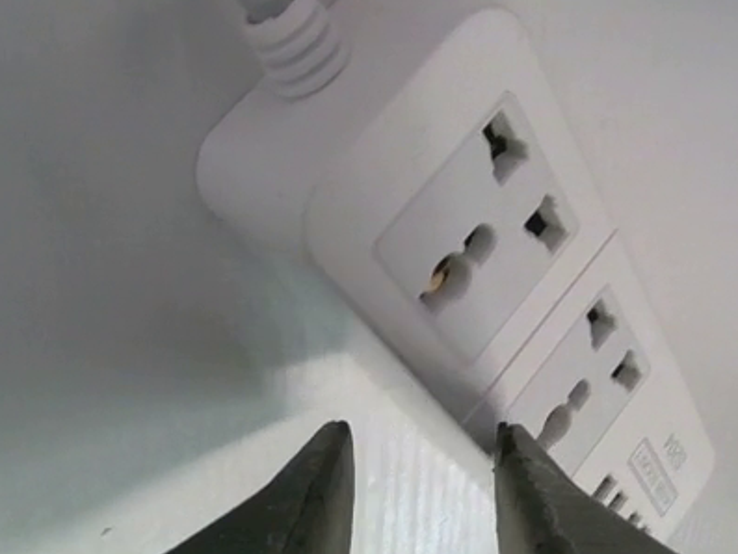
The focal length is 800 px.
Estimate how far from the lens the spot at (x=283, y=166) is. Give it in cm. Around 11.3 cm.
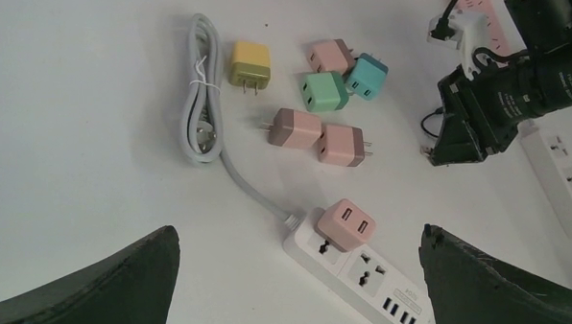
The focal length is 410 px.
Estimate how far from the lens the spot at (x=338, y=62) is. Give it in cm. Around 49.5 cm.
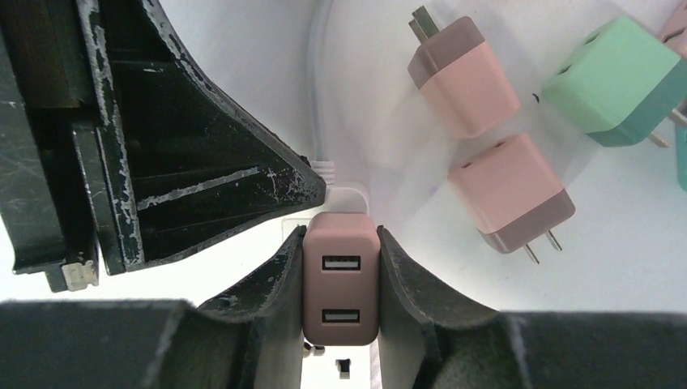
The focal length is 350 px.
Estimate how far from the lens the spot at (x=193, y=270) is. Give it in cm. Around 19.4 cm.
